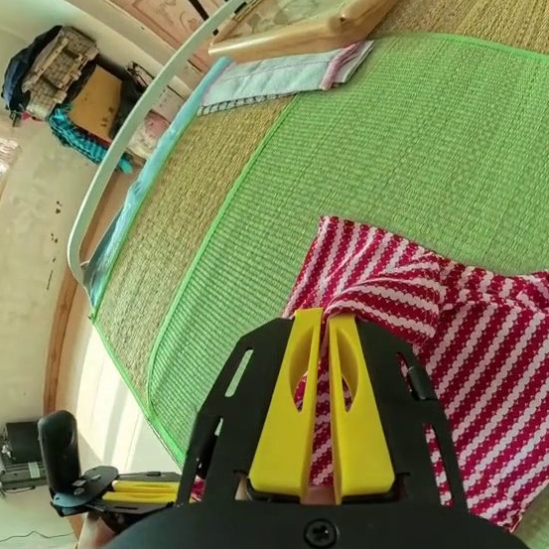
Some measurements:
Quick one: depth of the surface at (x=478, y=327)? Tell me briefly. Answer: About 17.1 centimetres.
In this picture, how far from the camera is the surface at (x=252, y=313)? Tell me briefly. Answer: The camera is 31.9 centimetres from the surface at (x=252, y=313).
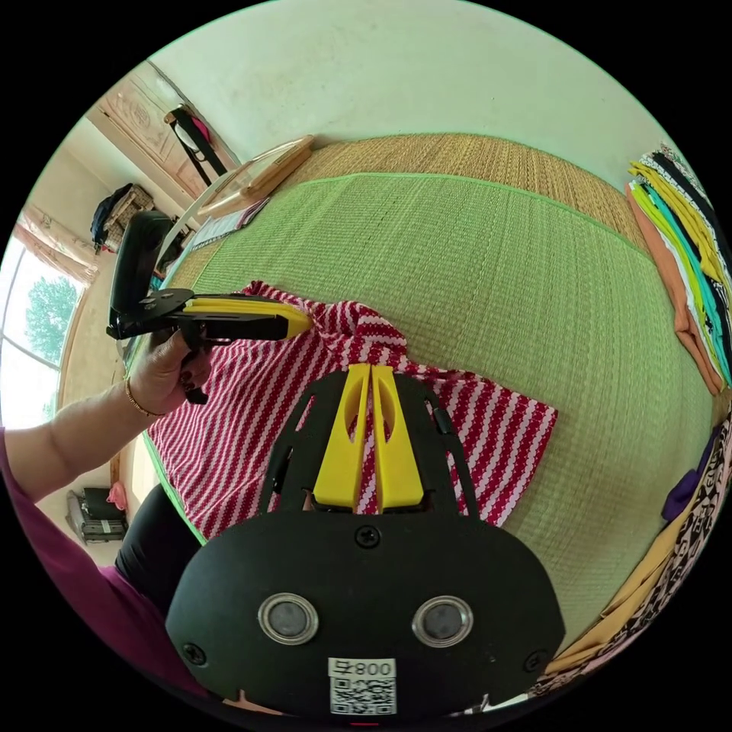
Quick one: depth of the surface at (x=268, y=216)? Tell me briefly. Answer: About 41.0 centimetres.
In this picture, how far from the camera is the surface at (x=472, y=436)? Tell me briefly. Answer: The camera is 17.2 centimetres from the surface at (x=472, y=436).
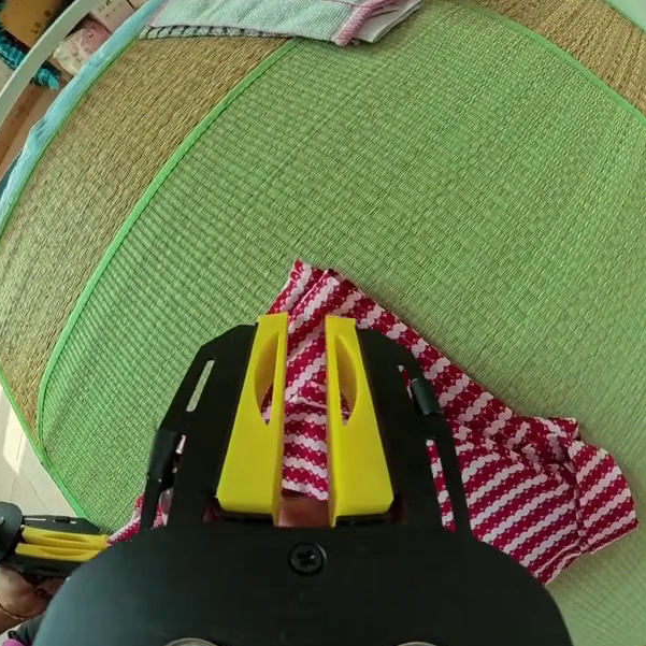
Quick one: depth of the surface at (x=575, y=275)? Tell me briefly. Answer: About 17.4 centimetres.
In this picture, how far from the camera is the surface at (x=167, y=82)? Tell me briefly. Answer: The camera is 24.6 centimetres from the surface at (x=167, y=82).
